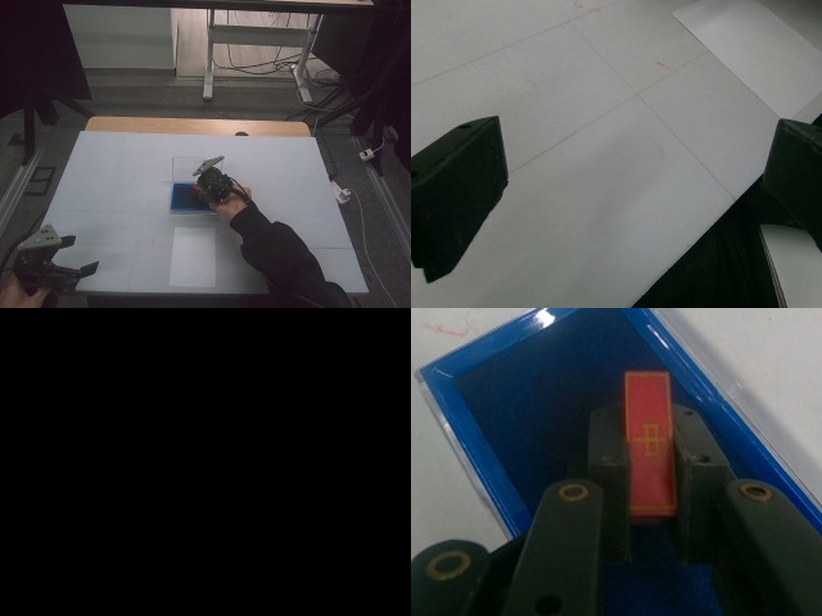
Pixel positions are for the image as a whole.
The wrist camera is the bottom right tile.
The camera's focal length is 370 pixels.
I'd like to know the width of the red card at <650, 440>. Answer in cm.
about 1.1cm
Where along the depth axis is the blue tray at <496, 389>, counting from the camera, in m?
about 0.126m
